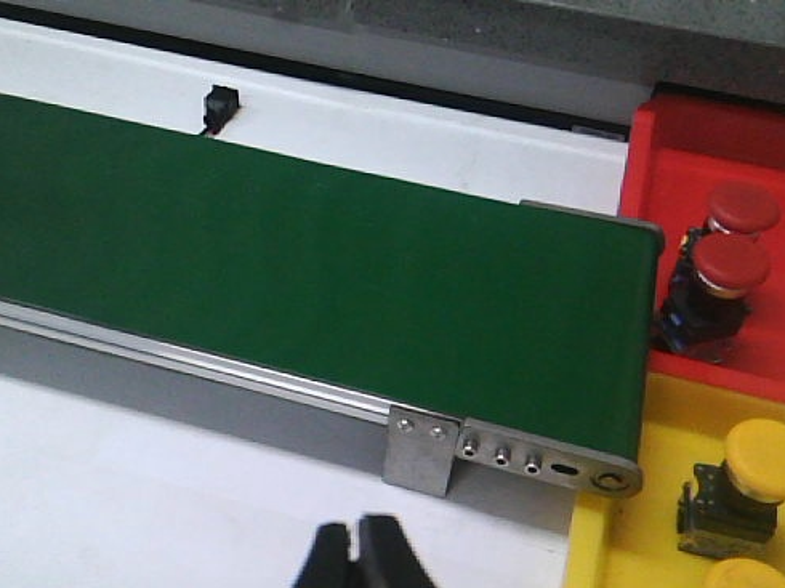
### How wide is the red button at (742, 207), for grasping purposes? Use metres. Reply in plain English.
The span of the red button at (742, 207) from edge to edge is 0.04 metres.

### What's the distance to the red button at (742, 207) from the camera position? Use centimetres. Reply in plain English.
Relative to the camera, the red button at (742, 207) sits at a depth of 42 centimetres.

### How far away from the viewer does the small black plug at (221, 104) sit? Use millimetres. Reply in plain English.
The small black plug at (221, 104) appears at a camera distance of 596 millimetres.

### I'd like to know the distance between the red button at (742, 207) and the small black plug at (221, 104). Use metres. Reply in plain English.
As the crow flies, the red button at (742, 207) to the small black plug at (221, 104) is 0.37 metres.

